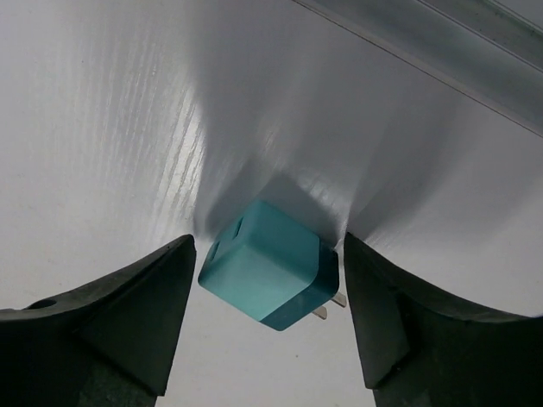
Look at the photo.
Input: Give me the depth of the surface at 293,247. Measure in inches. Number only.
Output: 5.1
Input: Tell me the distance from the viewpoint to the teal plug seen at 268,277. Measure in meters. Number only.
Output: 0.128
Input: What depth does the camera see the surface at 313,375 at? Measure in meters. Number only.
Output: 0.219
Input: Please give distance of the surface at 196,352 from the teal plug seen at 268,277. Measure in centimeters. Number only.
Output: 12.1
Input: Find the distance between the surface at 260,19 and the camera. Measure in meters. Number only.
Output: 0.101
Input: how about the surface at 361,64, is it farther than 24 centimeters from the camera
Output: No
